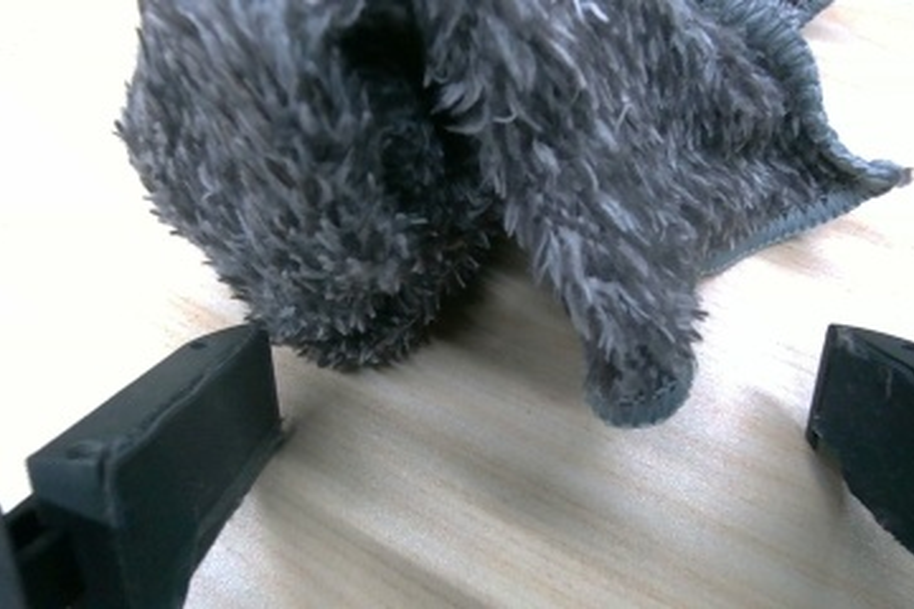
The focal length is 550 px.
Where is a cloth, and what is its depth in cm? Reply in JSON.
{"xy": [491, 176], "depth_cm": 6.4}
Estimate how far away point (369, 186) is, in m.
0.061
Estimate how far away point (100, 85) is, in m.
0.139
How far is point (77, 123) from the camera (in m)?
0.133
